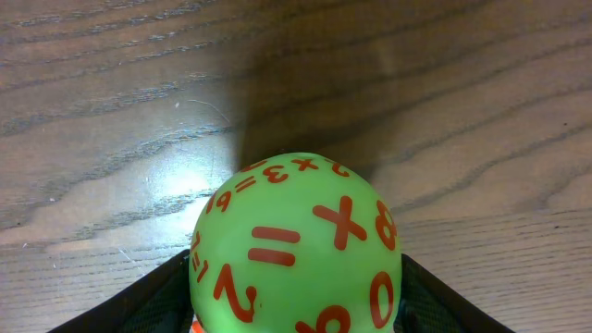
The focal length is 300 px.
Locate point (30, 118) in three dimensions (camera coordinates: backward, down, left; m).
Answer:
(-0.110, -0.017, 0.097)

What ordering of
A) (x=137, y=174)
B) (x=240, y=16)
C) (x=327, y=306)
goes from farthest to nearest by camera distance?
1. (x=137, y=174)
2. (x=240, y=16)
3. (x=327, y=306)

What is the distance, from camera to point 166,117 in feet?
0.362

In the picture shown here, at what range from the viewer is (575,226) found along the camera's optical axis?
0.446ft

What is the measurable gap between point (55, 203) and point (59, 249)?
26 mm

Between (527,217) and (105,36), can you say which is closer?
(105,36)

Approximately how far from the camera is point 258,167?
0.286 ft

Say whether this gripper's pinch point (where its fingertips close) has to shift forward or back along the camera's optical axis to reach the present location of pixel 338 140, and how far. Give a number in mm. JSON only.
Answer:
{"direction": "forward", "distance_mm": 21}

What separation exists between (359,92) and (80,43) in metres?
0.096

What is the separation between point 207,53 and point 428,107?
8.2 cm

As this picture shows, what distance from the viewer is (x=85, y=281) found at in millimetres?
144

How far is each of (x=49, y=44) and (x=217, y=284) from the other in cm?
9.8

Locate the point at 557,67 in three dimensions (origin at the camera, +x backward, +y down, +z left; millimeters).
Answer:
(-106, -35, -94)

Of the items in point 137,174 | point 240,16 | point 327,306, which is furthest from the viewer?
point 137,174

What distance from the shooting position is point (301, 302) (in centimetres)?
6.3

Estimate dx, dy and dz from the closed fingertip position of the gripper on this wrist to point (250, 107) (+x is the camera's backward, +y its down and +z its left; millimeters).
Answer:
(-15, -56, 15)

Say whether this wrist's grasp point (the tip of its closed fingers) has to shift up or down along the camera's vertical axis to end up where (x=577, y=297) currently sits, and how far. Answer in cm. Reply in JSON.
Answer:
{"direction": "down", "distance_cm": 3.4}

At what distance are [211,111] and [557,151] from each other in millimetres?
137

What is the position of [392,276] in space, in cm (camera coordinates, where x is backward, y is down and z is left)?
(-7.4, 2.8, -2.5)

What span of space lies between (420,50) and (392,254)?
0.070 metres

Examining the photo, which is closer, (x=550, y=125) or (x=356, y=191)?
(x=356, y=191)

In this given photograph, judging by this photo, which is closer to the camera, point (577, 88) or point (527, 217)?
point (577, 88)

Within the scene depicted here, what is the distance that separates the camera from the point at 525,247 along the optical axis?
0.141 metres

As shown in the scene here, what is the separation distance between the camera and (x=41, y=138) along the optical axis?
4.44 inches

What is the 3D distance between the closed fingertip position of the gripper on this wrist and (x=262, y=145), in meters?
0.049

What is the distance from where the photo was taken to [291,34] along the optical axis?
0.327 ft

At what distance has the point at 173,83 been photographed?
0.346ft
